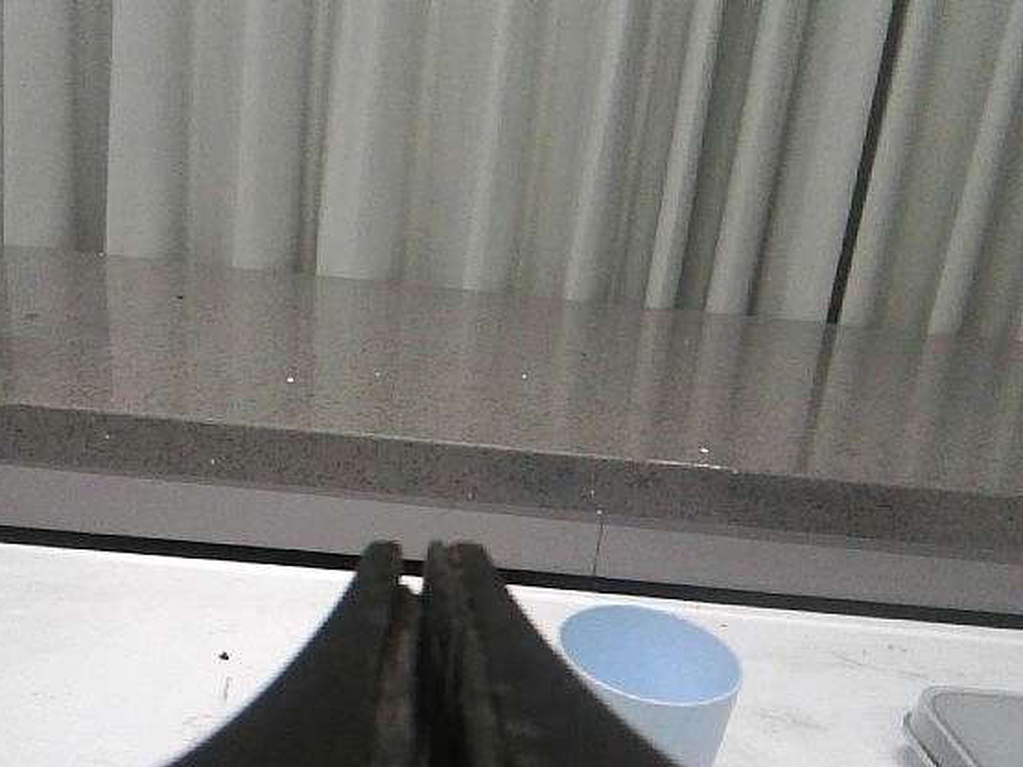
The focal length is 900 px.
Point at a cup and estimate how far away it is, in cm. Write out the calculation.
Location: (651, 683)
Edges: (583, 608), (727, 724)
Size in pixels = √((727 − 583)² + (724 − 608)²) = 185 px
Actual size ≈ 7.8 cm
Depth = focal length × actual size / size in pixels = 900 × 7.8 / 185 = 37.9 cm
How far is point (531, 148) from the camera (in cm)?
114.2
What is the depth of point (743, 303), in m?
1.19
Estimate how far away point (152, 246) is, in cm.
118.1
